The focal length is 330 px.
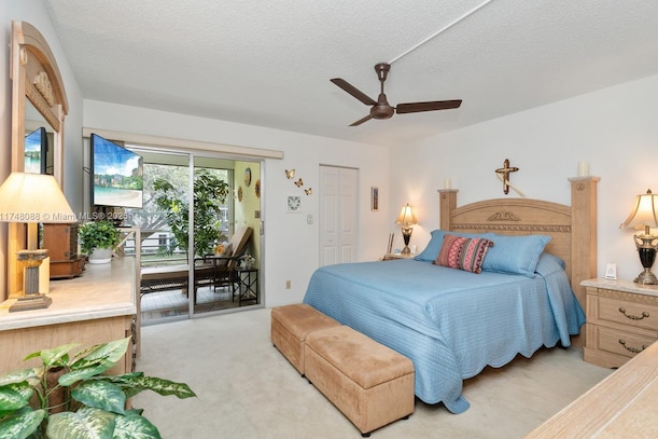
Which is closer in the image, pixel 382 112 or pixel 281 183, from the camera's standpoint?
pixel 382 112

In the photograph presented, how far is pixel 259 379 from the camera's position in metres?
2.55

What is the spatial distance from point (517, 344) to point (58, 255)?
303 cm

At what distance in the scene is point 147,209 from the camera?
404cm

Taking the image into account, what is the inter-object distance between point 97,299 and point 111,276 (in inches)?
24.6

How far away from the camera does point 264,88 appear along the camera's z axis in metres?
3.14

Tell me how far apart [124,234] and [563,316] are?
4.03 metres

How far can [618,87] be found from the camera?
295 centimetres

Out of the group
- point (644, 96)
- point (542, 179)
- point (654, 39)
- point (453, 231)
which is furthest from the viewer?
point (453, 231)

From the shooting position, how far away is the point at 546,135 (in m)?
3.48

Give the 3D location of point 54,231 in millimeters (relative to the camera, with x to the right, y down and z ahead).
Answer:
(-1408, 60, 1713)

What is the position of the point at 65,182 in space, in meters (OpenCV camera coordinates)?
(-1.88, -0.26, 2.37)

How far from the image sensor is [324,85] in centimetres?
303

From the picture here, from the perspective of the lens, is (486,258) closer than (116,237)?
No

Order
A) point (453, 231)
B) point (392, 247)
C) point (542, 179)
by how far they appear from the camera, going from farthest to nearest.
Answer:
1. point (392, 247)
2. point (453, 231)
3. point (542, 179)

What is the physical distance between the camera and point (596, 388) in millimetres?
812

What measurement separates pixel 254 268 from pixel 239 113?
6.94 ft

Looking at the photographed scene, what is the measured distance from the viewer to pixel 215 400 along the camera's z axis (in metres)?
2.26

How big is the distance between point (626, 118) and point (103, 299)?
162 inches

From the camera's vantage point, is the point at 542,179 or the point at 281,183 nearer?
the point at 542,179

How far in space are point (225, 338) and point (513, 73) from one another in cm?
365

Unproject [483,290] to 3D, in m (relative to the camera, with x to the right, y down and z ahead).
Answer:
(1.16, 0.53, 2.45)

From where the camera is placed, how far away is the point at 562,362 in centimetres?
276
